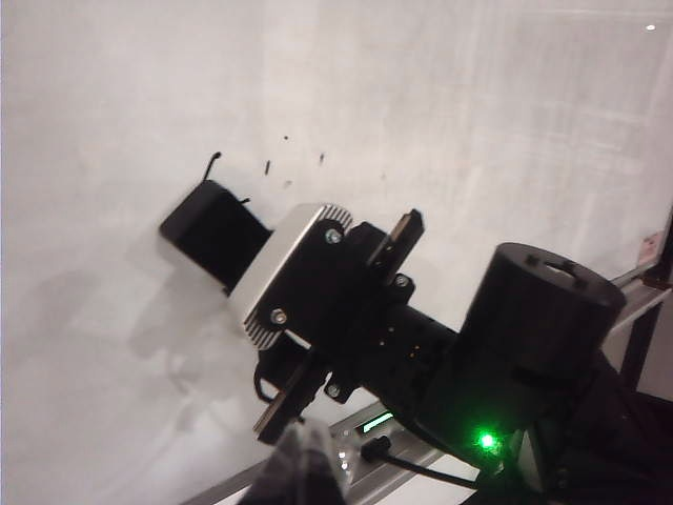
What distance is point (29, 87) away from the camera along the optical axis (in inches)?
9.68

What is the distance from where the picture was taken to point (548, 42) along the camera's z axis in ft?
1.656

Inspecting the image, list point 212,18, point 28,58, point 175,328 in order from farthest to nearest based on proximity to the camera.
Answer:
1. point 175,328
2. point 212,18
3. point 28,58

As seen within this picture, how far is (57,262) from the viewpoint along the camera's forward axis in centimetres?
28.2

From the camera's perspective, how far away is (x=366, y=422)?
535mm

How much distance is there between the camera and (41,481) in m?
0.319

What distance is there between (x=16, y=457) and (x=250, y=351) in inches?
6.62

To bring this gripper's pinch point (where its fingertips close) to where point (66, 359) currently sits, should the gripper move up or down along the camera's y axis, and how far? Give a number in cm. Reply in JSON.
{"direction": "down", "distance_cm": 2.9}

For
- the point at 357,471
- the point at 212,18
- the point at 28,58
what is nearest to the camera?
the point at 28,58

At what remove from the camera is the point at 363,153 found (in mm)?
399

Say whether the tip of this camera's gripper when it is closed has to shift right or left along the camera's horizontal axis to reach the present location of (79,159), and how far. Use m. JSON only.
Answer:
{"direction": "left", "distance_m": 0.141}

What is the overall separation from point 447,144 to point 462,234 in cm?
11.0

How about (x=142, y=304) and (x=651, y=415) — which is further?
(x=142, y=304)

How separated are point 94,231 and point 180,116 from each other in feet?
0.288

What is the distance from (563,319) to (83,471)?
13.02 inches

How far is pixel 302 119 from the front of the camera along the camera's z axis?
352 millimetres

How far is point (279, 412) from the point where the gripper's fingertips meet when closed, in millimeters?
193

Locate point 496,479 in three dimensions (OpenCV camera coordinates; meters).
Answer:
(0.079, 0.117, 0.250)

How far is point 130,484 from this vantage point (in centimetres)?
36.5

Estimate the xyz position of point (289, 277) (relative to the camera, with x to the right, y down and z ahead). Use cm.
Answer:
(-2.5, 1.1, 21.5)

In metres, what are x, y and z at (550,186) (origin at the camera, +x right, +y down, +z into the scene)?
(0.261, -0.085, 0.610)

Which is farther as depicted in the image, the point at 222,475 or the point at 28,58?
the point at 222,475

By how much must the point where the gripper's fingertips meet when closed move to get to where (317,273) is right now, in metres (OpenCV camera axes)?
(-0.004, -0.029, 0.127)

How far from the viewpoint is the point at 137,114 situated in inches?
11.10

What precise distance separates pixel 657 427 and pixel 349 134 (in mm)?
280

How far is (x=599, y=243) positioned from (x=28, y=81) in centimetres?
78.1

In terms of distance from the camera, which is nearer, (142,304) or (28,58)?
(28,58)
